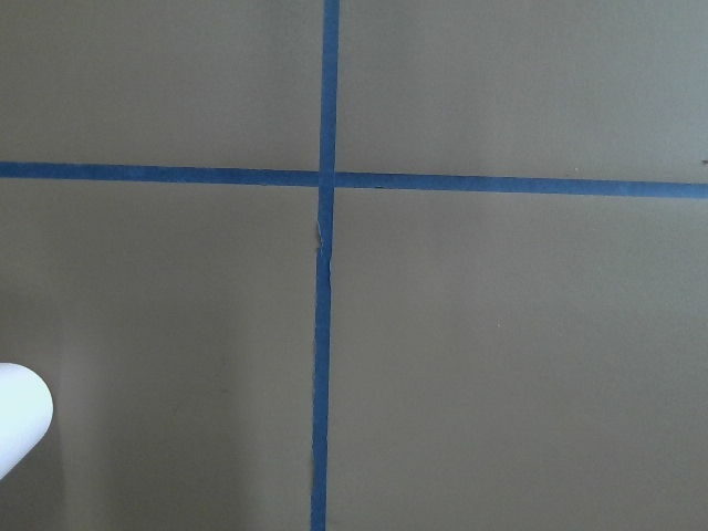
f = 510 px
Find the distance between the surface at 239,248 and the camera. Report lengths in m. -> about 0.329 m
Taking depth into account, what's the distance between the surface at 621,427 and the surface at 480,476 in m? -> about 0.103 m
Looking at this photo, what's the depth of the surface at 7,72 in m? -> about 0.316 m
